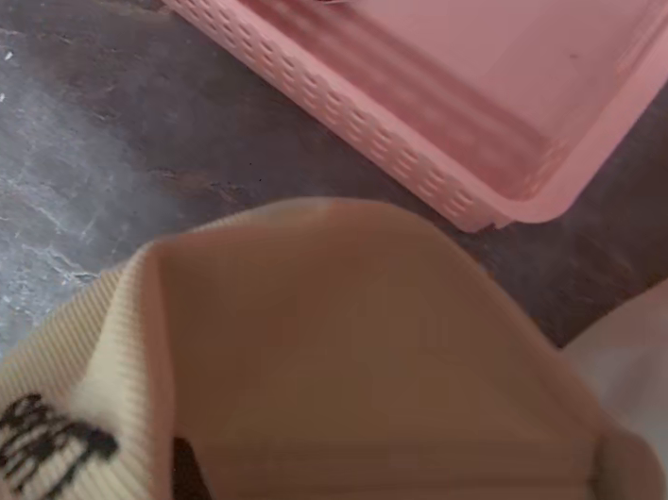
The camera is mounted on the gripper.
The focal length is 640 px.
The spot at pixel column 239, row 100 lies at roughly 385mm from the camera.
The spot at pixel column 473, row 222 appears at a camera distance of 353mm.
The spot at pixel column 168, row 196 lies at roughly 372mm from the camera.
From where the picture was taken, the spot at pixel column 316, row 172 is about 380mm away.
The spot at pixel column 515, row 276 has a depth from the camera of 378mm.
The scene depth at the spot at pixel column 237, row 59 is 382mm.
